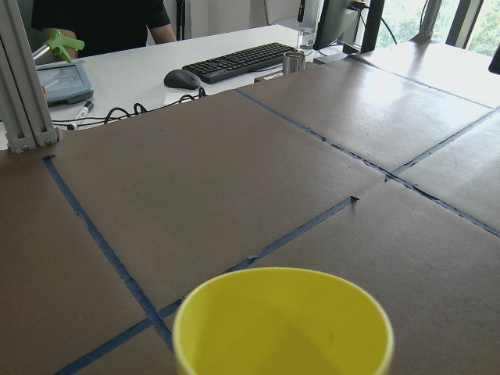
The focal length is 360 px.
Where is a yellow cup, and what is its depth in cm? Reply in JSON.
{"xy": [258, 320], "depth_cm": 15.5}
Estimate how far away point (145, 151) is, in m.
0.58
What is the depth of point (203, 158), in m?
0.57
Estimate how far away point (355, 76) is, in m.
0.89
